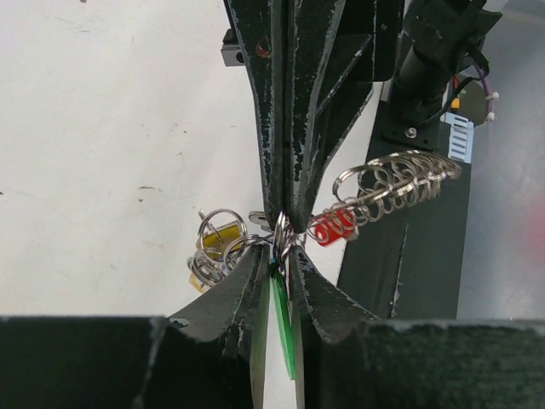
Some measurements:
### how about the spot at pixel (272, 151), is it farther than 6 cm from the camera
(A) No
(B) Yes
(B)

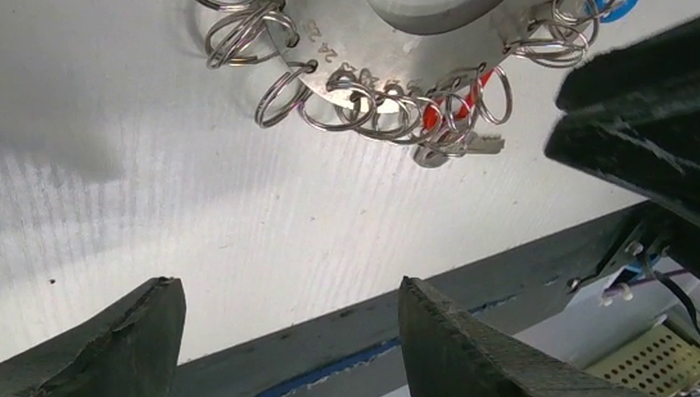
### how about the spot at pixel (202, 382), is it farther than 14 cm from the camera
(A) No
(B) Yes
(B)

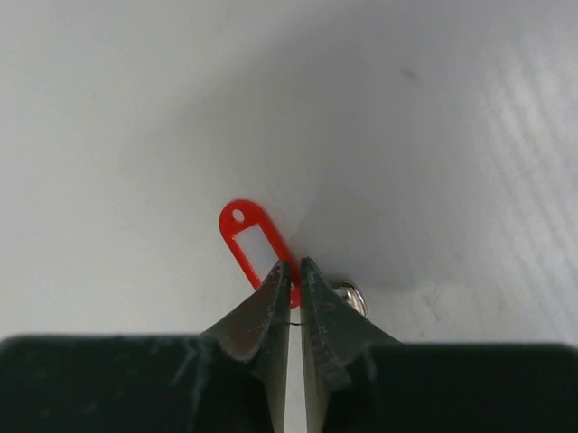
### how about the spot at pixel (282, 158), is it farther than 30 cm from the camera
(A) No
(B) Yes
(A)

